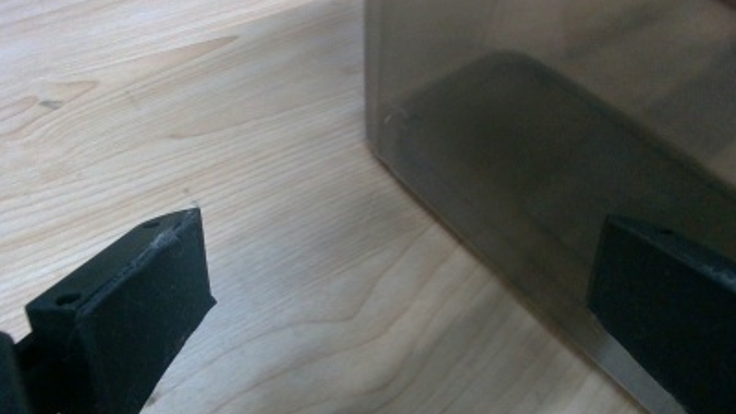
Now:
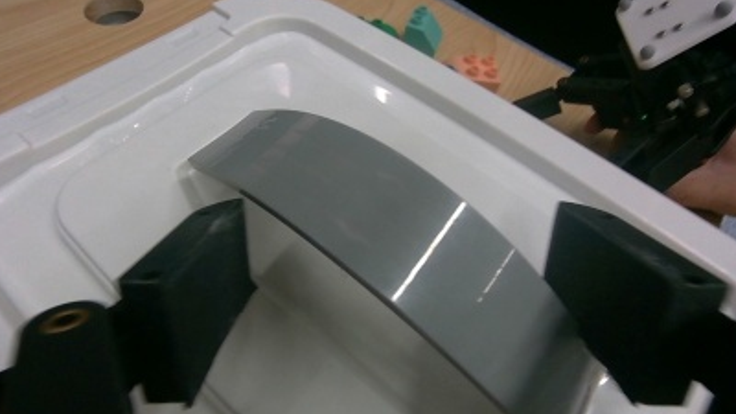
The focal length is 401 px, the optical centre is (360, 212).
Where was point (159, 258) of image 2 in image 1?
on the gripper
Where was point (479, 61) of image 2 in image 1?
out of view
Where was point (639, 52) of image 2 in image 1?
out of view
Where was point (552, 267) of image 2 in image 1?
on the gripper
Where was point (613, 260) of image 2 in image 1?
on the gripper
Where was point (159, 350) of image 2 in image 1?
on the gripper
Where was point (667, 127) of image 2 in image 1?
out of view
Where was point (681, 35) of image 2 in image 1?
out of view
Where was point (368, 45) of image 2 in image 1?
out of view
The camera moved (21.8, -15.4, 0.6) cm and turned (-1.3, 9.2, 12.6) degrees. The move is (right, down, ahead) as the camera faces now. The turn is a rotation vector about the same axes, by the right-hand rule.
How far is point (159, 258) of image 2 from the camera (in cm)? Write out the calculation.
In image 1: it moves with the camera, so can't triangulate
Estimated depth ≈ 6.7 cm
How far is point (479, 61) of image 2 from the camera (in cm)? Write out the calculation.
In image 1: out of view, so can't triangulate
Estimated depth ≈ 34.3 cm
